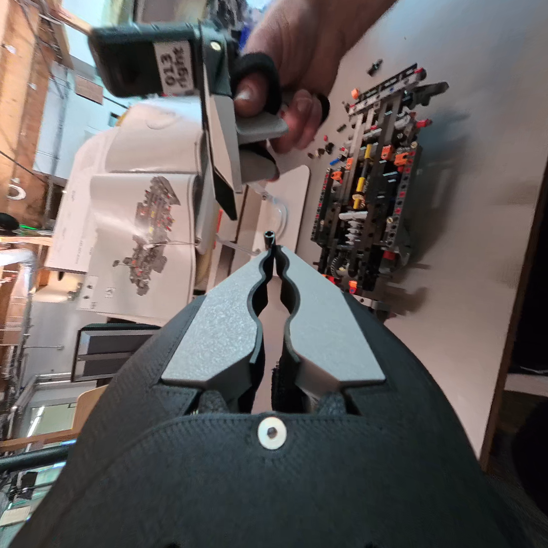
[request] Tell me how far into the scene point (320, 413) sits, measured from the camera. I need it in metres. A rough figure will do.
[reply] Approximately 0.06m
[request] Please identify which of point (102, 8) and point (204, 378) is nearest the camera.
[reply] Point (204, 378)
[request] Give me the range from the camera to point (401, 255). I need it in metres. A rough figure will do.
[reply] Approximately 0.24m
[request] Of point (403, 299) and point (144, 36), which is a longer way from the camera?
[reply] Point (403, 299)
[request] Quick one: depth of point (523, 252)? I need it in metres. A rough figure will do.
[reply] Approximately 0.19m
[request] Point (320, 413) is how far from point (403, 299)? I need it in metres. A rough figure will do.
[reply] Approximately 0.25m
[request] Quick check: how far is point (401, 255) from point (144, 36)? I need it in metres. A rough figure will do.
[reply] Approximately 0.30m
